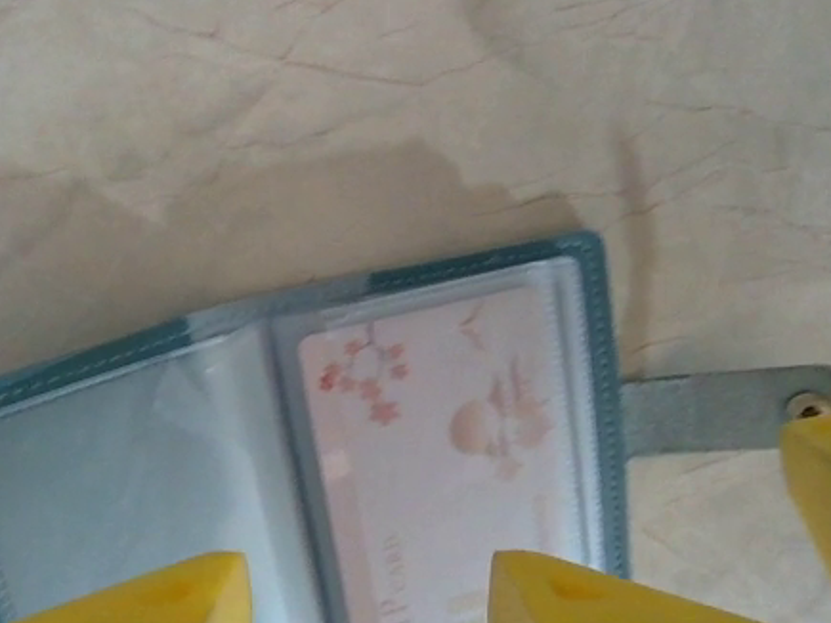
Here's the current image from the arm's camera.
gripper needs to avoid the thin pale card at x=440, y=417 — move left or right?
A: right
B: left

B

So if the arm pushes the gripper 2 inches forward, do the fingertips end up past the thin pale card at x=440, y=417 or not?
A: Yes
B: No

B

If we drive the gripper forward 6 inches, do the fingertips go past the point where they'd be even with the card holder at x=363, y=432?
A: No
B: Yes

B

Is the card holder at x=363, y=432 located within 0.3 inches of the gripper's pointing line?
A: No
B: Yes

A

